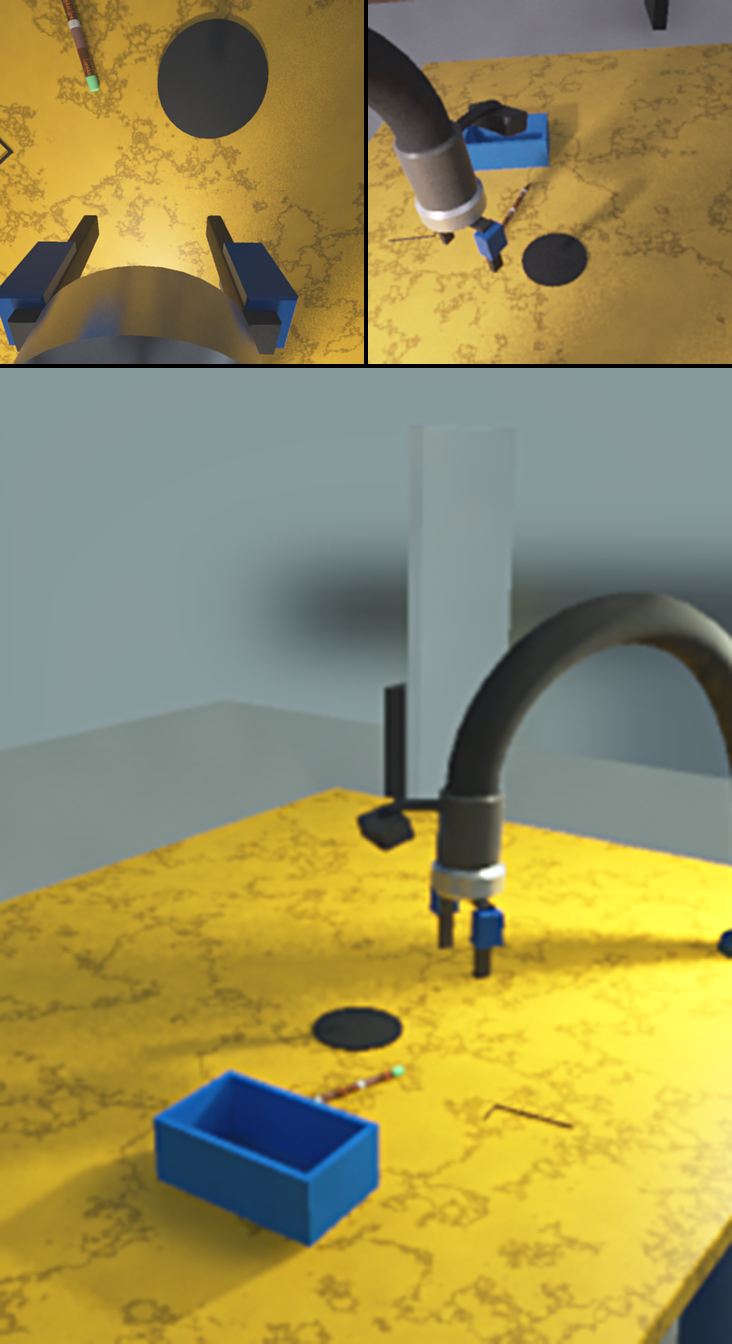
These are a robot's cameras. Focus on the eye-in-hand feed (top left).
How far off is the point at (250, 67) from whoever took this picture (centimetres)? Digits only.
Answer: 21.3
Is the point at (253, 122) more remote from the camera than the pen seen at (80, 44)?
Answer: yes
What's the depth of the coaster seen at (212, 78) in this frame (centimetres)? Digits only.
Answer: 21.4
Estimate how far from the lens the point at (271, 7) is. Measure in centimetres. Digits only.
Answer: 20.4
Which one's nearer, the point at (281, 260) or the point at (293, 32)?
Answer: point at (293, 32)
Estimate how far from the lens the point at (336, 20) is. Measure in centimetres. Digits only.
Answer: 21.2
